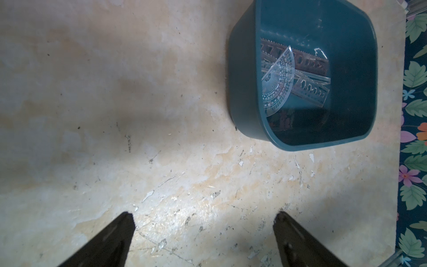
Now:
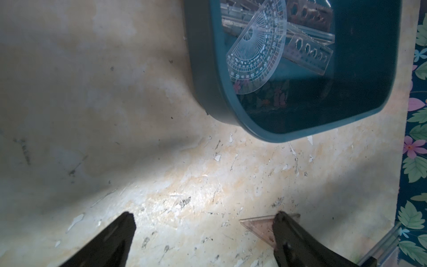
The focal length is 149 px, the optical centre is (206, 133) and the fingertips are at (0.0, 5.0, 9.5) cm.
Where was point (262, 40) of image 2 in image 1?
[277, 81]
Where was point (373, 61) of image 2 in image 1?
[359, 100]
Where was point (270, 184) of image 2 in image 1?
[279, 191]
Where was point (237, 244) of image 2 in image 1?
[251, 238]
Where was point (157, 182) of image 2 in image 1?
[199, 175]
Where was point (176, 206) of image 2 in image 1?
[210, 196]
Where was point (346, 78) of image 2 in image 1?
[340, 110]
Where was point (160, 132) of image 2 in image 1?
[205, 139]
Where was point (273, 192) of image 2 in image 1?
[281, 197]
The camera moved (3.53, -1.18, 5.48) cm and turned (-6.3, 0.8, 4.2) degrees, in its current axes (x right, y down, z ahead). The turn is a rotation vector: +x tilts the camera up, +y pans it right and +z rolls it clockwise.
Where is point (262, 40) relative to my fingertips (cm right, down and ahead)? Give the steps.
Match in image 1: (277, 81)
Lens distortion: small, but non-square pixels can throw off triangulation
Depth ≈ 15.9 cm
Right of the camera ≈ 6.0 cm
Down from the camera ≈ -9.3 cm
From the fingertips = (right, down, depth) − fingertips = (6.0, -9.3, 15.9) − (0.0, 5.0, 9.5) = (6.0, -14.3, 6.4) cm
Between the fingers? no
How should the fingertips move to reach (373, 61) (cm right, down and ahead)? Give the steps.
Match in image 1: (359, 100)
Lens distortion: small
Without the rotation = (359, 100) rotated by (6.3, -0.8, -4.2) degrees = (357, 71)
Parallax in x = 357 − 373 = -16 px
Pixels from centre = 357 − 206 = 151 px
Depth = (focal length × move right − pixels from centre × move ahead) / parallax = (149 × 3.53 − 151 × 5.48) / (-16) = (525.97 − 827.48) / (-16) = -301.51 / (-16) = 18.8 cm
Right of the camera ≈ 21.1 cm
Down from the camera ≈ -8.6 cm
From the fingertips = (right, down, depth) − fingertips = (21.1, -8.6, 18.8) − (0.0, 5.0, 9.5) = (21.1, -13.6, 9.3) cm
Between the fingers? no
